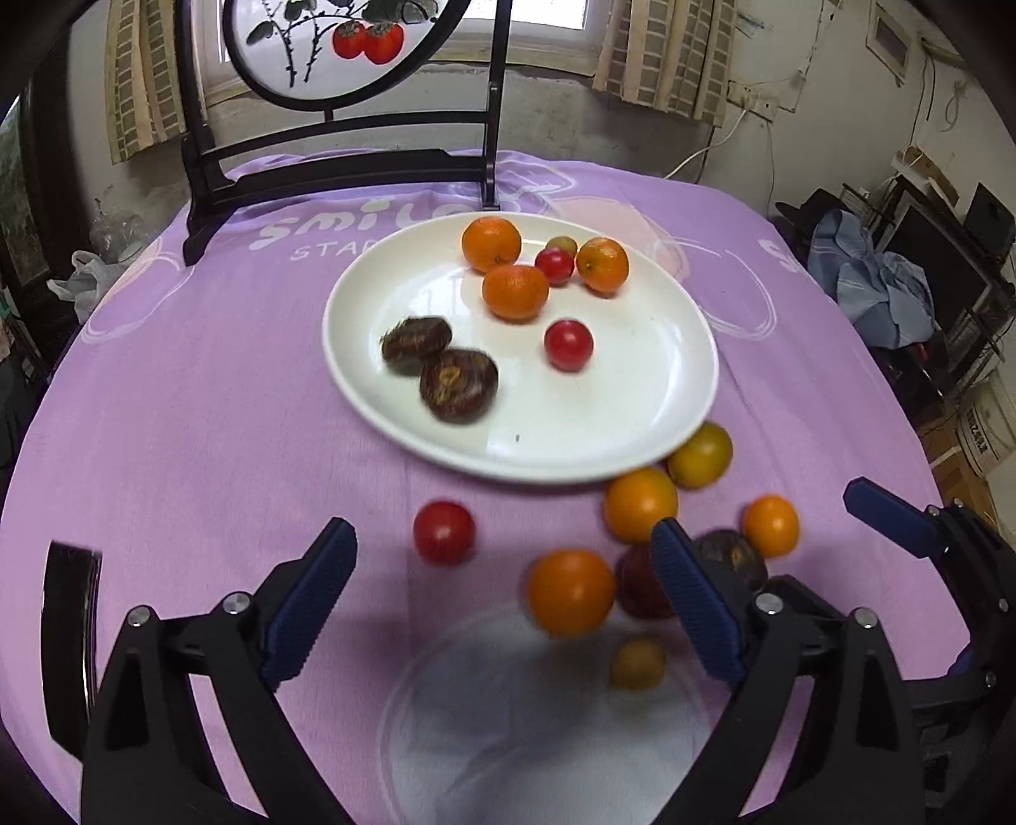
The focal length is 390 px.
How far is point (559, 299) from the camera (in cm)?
28.5
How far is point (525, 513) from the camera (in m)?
0.191
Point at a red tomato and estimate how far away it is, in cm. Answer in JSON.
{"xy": [443, 532], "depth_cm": 16.0}
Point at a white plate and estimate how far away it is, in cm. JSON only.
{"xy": [635, 407], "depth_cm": 22.9}
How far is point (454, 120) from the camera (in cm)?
30.7
